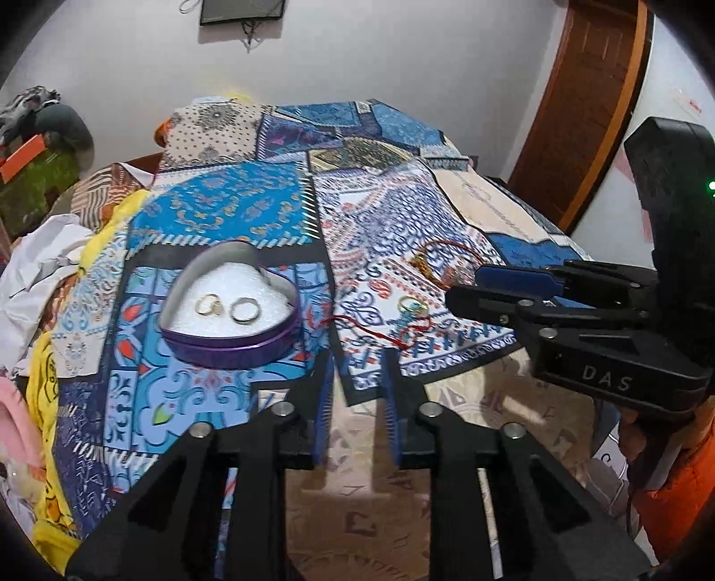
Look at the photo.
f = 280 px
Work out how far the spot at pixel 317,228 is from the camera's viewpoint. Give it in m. Approximately 0.290 metres.
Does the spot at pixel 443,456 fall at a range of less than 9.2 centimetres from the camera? Yes
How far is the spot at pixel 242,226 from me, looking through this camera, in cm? Maybe 27.1 centimetres.
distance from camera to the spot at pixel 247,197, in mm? The camera is 301 millimetres from the spot at pixel 247,197.
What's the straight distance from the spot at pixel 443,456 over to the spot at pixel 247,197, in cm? ~32.7 centimetres
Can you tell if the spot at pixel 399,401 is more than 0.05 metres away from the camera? Yes
